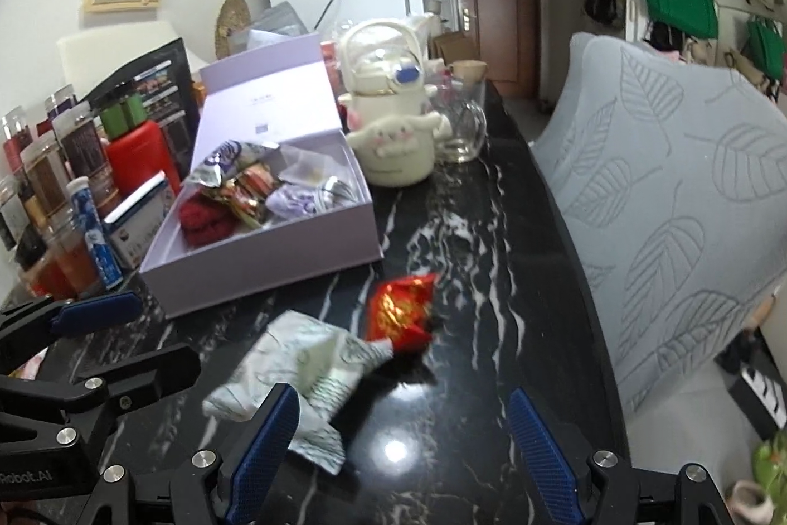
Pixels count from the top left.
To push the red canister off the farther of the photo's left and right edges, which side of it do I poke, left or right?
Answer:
left
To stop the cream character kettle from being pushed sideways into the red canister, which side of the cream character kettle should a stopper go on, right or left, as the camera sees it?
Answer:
left
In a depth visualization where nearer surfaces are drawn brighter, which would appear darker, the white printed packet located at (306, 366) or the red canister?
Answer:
the red canister
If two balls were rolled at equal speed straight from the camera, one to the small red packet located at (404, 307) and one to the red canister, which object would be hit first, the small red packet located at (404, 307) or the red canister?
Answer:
the small red packet
